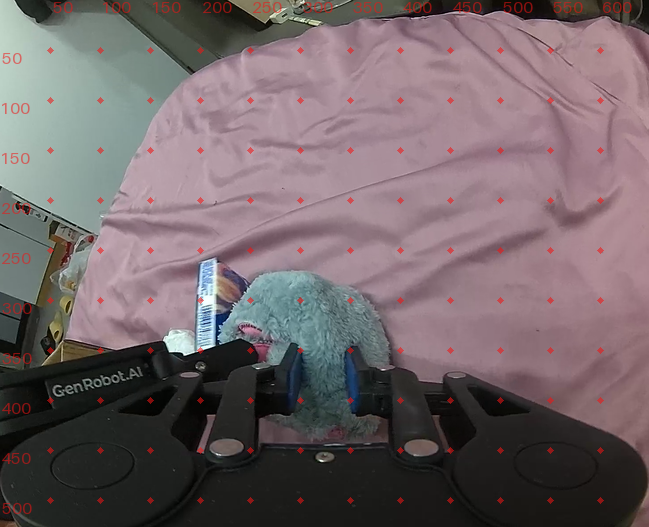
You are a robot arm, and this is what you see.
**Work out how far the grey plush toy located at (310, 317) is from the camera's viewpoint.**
0.138 metres

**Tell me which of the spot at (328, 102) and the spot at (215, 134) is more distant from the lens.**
The spot at (215, 134)

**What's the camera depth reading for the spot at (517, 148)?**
0.185 metres

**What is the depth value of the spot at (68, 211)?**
1.120 metres

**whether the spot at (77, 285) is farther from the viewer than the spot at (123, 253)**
Yes

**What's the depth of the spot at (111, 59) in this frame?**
1.055 metres

